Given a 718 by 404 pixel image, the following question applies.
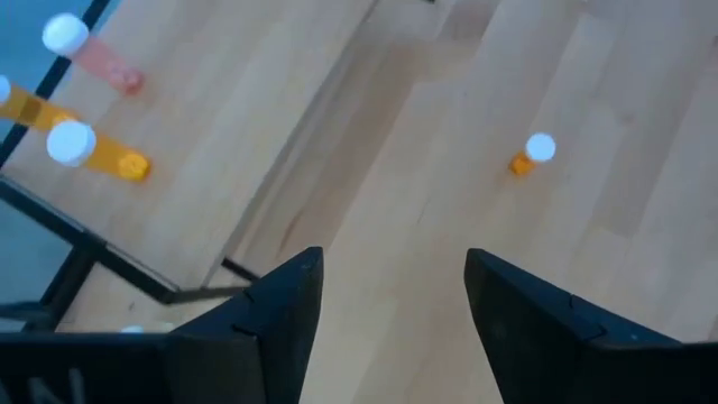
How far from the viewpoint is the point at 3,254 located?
1.410 feet

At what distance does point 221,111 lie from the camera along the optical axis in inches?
11.07

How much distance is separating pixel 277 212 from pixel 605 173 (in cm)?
36.3

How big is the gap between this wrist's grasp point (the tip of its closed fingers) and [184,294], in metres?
0.19

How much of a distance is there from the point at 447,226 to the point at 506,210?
6.6 cm

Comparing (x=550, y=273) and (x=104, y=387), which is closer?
(x=104, y=387)

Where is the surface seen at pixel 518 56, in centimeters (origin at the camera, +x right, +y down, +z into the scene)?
(18.4, -17.5, 42.2)

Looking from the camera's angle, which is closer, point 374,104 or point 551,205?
point 551,205

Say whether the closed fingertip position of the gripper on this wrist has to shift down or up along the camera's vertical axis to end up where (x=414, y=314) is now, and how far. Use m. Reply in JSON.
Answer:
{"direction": "down", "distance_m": 0.096}

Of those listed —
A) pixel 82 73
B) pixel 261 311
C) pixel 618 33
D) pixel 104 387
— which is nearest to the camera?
pixel 104 387

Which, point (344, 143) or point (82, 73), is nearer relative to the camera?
point (82, 73)

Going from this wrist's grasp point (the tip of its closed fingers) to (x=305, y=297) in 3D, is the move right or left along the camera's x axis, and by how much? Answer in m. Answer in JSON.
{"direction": "left", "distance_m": 0.023}

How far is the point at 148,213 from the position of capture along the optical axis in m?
0.27

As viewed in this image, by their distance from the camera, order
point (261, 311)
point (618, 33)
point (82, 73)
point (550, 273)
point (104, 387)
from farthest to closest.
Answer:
point (618, 33), point (550, 273), point (82, 73), point (261, 311), point (104, 387)

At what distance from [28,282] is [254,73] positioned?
0.38 metres

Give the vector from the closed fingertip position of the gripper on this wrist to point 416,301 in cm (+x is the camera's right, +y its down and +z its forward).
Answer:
(4.8, 8.2, 27.6)

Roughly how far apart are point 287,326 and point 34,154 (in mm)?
332

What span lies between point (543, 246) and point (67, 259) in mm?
528

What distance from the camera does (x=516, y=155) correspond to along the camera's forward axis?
1.291ft

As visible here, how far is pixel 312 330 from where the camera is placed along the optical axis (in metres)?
0.09

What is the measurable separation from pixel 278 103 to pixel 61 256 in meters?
0.34

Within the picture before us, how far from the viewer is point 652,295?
1.192ft

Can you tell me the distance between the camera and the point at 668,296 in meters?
0.36

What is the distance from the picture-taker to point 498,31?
430 millimetres

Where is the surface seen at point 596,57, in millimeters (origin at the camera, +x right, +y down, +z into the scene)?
(269, -170, 413)

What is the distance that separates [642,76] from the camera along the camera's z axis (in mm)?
404

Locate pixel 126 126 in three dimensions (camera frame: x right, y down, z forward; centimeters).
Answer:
(-18.7, -6.3, 28.6)
